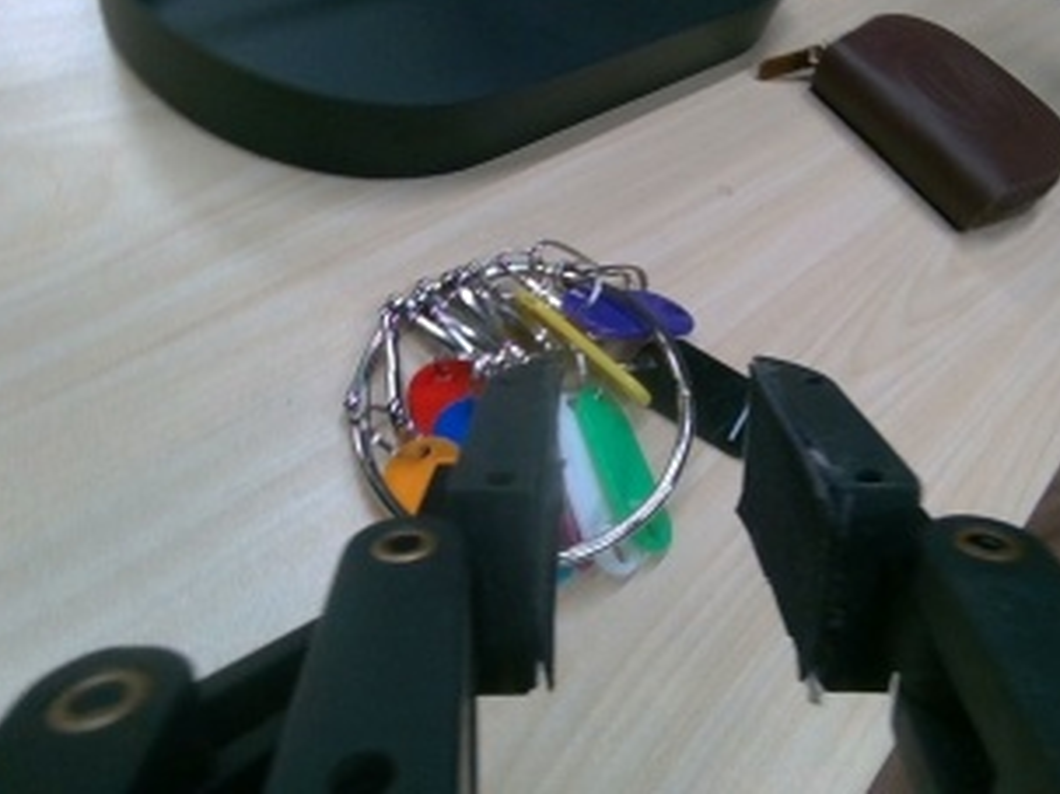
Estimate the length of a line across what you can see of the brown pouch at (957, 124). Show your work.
True size ≈ 10.4 cm
Opposite edges: (859, 29), (1035, 199)
Size in pixels = √((1035 - 859)² + (199 - 29)²) = 245 px
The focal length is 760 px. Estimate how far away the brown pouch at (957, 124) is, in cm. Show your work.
Distance from the camera = focal length × true size / size in pixels = 760 × 10.4 / 245 = 32.3 cm
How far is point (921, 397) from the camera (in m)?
0.26
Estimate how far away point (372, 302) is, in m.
0.21
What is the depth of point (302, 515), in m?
0.17
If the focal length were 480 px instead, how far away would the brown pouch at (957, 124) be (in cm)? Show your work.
Distance from the camera = focal length × true size / size in pixels = 480 × 10.4 / 245 = 20.4 cm
